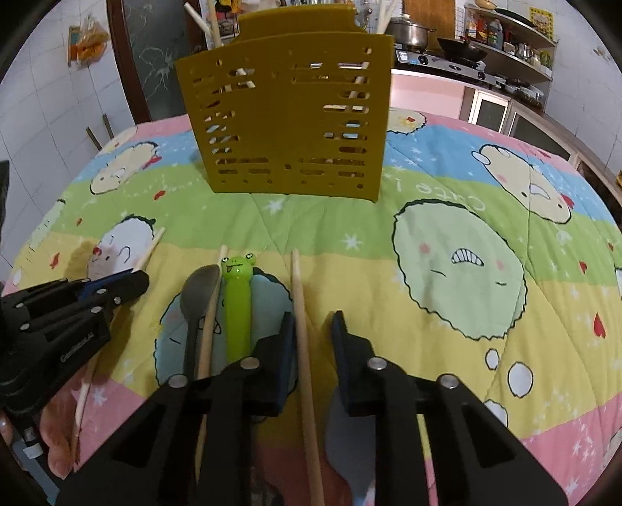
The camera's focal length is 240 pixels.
(1) What's the distance to the grey plastic spoon at pixel (x=196, y=288) from the camera position (metres)? Use a full sentence.
Solution: The z-distance from the camera to the grey plastic spoon at pixel (x=196, y=288) is 0.13 metres.
(2) depth of the slotted mustard-yellow plastic holder at pixel (x=287, y=116)
Use metres. Use a full sentence.
Solution: In camera coordinates, the slotted mustard-yellow plastic holder at pixel (x=287, y=116) has a depth of 0.14 metres.
(3) distance camera the green frog-handled utensil at pixel (x=237, y=307)
Use metres. Use a full sentence.
Solution: From where the picture was taken, the green frog-handled utensil at pixel (x=237, y=307) is about 0.12 metres away.
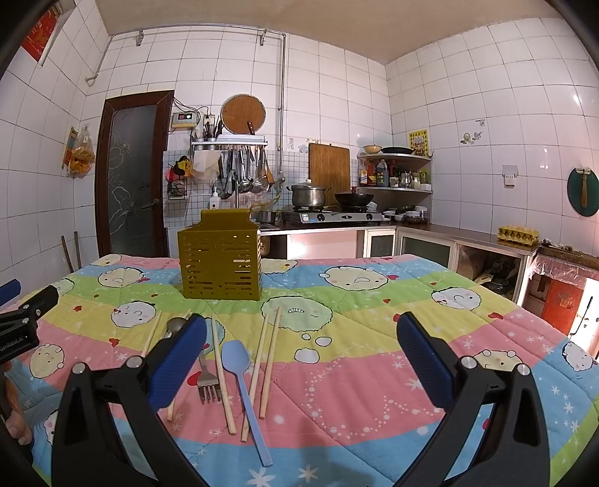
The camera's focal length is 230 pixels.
(4) What's the distance to the light blue spoon at pixel (x=240, y=371) from the camera position (metres)? Use a full sentence.
Solution: The z-distance from the camera to the light blue spoon at pixel (x=240, y=371) is 0.21 metres.
(5) depth of the pot at pixel (x=309, y=195)
Use metres. Use a full sentence.
Solution: In camera coordinates, the pot at pixel (x=309, y=195) has a depth of 1.55 metres.
(6) distance camera the metal fork at pixel (x=208, y=382)
Use metres. Use a full sentence.
Solution: From where the picture was taken, the metal fork at pixel (x=208, y=382) is about 0.19 metres away.
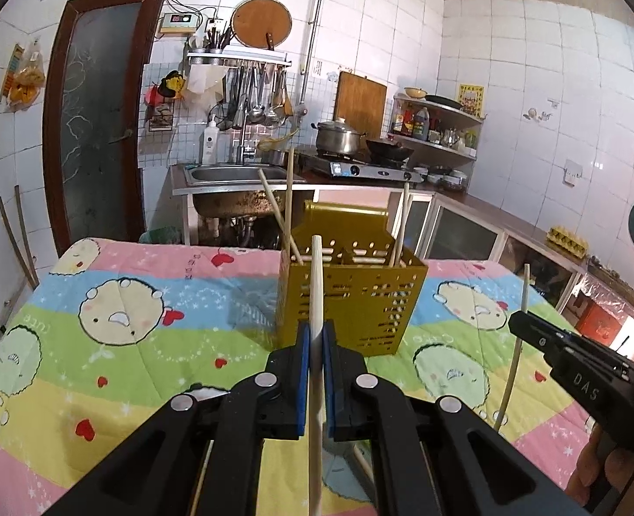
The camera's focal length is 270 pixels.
(7) What's the distance to the pot at pixel (x=342, y=137) from the camera position (metres)? Use a full sentence.
Solution: The z-distance from the camera to the pot at pixel (x=342, y=137) is 1.30 metres.
(8) depth of the worktop at pixel (x=97, y=356)
Use metres. Use a full sentence.
Solution: In camera coordinates, the worktop at pixel (x=97, y=356) has a depth of 0.22 metres.
(9) distance camera the pale wooden chopstick at pixel (x=315, y=421)
Use metres. Use a full sentence.
Solution: From where the picture was taken, the pale wooden chopstick at pixel (x=315, y=421) is about 0.10 metres away.
